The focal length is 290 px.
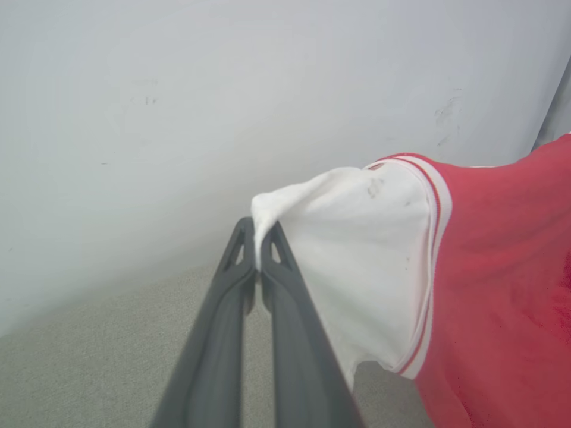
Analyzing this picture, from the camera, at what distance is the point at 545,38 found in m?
0.816

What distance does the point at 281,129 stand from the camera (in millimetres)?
599

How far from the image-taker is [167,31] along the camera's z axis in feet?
1.433

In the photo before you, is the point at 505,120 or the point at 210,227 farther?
the point at 505,120

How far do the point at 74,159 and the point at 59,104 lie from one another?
0.091 m

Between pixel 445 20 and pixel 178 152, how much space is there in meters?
0.657

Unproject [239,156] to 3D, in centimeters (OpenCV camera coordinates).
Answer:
(-9.4, -11.9, 58.7)

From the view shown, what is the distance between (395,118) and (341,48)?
0.234 m

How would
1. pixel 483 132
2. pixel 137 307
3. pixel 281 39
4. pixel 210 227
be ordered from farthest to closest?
pixel 483 132 > pixel 210 227 > pixel 281 39 > pixel 137 307

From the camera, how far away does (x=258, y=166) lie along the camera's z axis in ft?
2.027

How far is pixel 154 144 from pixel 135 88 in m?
0.096

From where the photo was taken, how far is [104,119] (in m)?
0.457

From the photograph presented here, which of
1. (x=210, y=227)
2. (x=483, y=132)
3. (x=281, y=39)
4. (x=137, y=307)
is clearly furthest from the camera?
(x=483, y=132)

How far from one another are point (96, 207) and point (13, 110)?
0.196 m

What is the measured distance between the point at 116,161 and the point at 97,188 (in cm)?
6.1

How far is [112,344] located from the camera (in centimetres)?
37.7

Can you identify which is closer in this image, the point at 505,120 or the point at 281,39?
the point at 281,39

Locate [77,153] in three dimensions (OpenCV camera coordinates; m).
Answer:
(-0.350, -0.101, 0.463)

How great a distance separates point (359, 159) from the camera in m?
0.725

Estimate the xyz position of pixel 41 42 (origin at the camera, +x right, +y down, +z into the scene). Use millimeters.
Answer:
(-347, -245, 376)

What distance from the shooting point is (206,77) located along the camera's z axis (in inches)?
19.42

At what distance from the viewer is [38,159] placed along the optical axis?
1.455 feet
